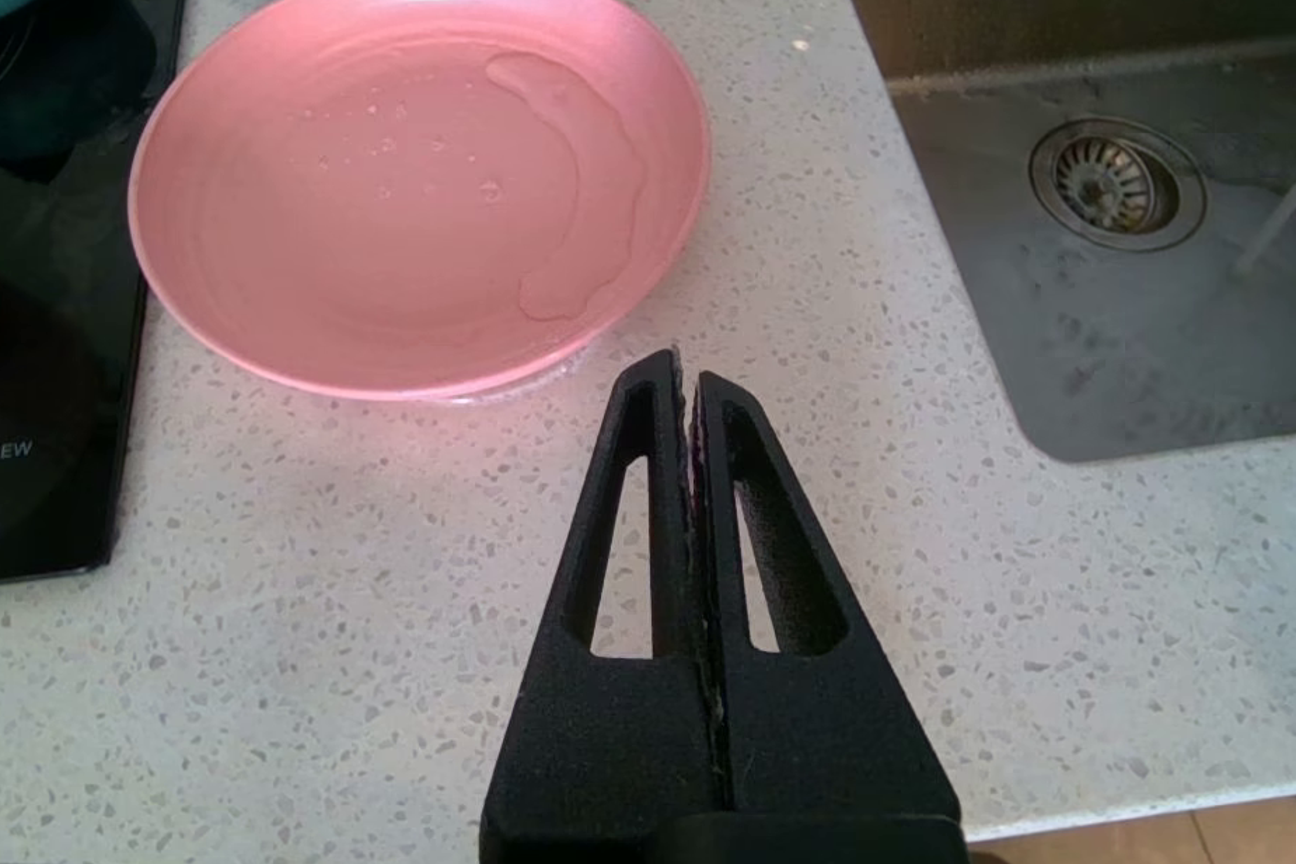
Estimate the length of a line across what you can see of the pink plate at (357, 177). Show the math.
Real size: about 19.0 cm
Opposite edges: (132, 172), (706, 186)
Apparent size = sqrt((706 - 132)^2 + (186 - 172)^2) = 574 px
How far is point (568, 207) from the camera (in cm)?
33.8
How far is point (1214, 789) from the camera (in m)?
0.250
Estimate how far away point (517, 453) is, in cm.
30.6
